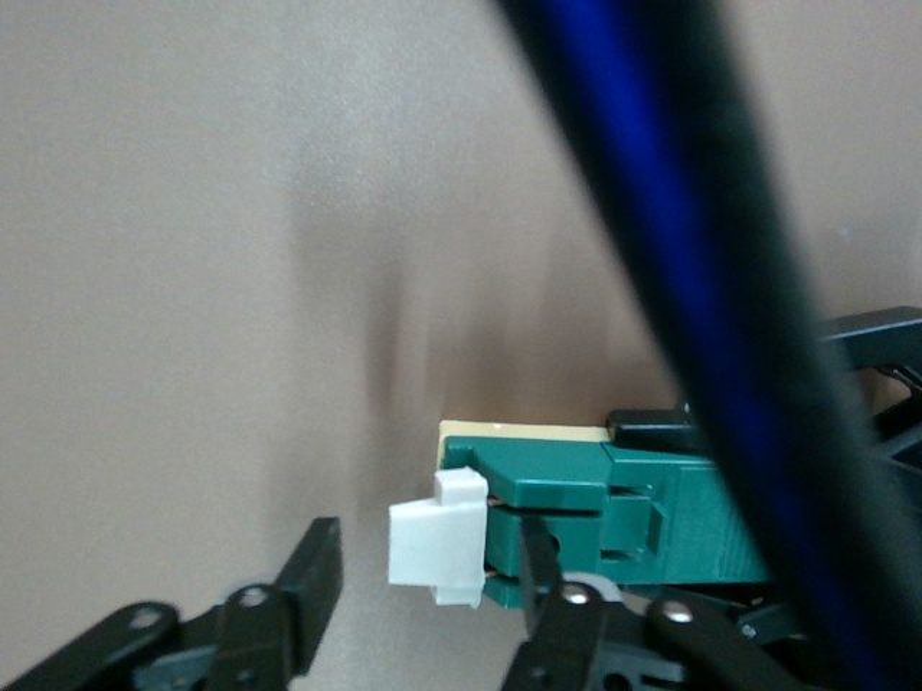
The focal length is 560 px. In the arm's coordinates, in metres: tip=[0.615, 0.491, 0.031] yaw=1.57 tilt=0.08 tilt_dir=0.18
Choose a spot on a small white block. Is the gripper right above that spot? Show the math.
Small white block: pixel (437, 546)
Where the gripper would land: (427, 550)
Error right in the image ≈ 0.003 m
Error up in the image ≈ 0.006 m
Image right, in the arm's axes = (cos(yaw), sin(yaw)) = (cos(1.57), sin(1.57)) = (0.001, 1.000)
Image up, in the arm's axes = (-sin(yaw), cos(yaw)) = (-1.000, 0.001)
Move = error right × image right + error up × image up = 0.003 × (0.001, 1.000) + 0.006 × (-1.000, 0.001) = (-0.006, 0.003) m
Goal = tip + move = (0.615, 0.491) + (-0.006, 0.003) = (0.609, 0.494) m
Distance to move = √((-0.006)² + 0.003²) = 0.007 m
Lined up (within 0.02 m)? 0.007 < 0.02, so yes
